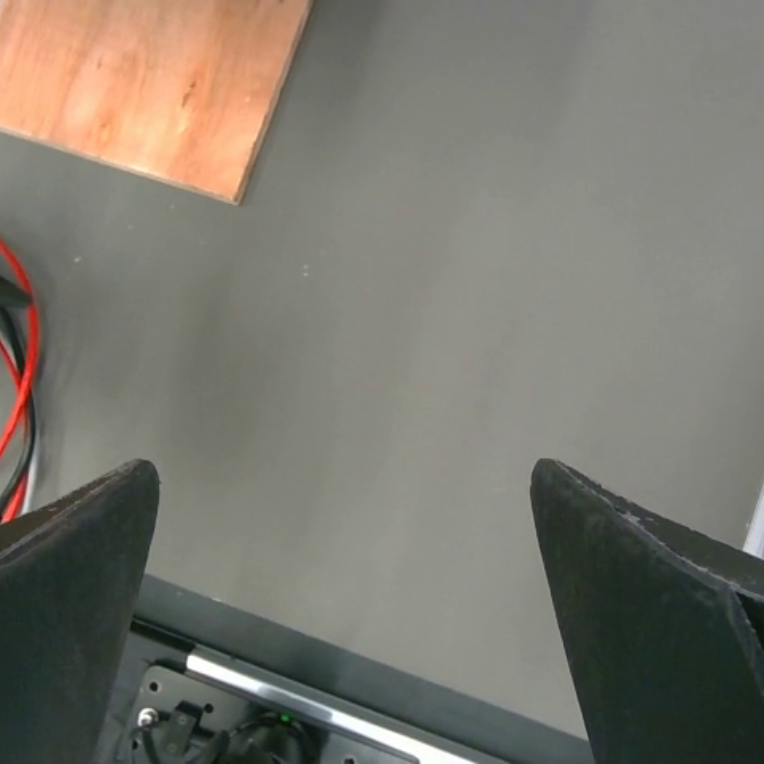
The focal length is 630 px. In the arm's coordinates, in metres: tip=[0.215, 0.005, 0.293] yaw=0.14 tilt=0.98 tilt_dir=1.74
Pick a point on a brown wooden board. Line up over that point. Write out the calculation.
Brown wooden board: pixel (139, 88)
Going straight down, the gripper lands at: (366, 458)
Gap right in the picture: about -0.167 m
Gap up in the picture: about 0.268 m
Picture right, in the arm's axes = (cos(yaw), sin(yaw)) = (cos(0.14), sin(0.14)) = (0.990, 0.140)
Picture up, in the arm's axes = (-sin(yaw), cos(yaw)) = (-0.140, 0.990)
Move = gap right * picture right + gap up * picture up = -0.167 * (0.990, 0.140) + 0.268 * (-0.140, 0.990) = (-0.203, 0.242) m
New position = tip + move = (0.215, 0.005) + (-0.203, 0.242) = (0.012, 0.247) m
Length of the move = sqrt((-0.203)^2 + 0.242^2) = 0.316 m
Lined up already (within 0.02 m)? 0.316 >= 0.02, so no
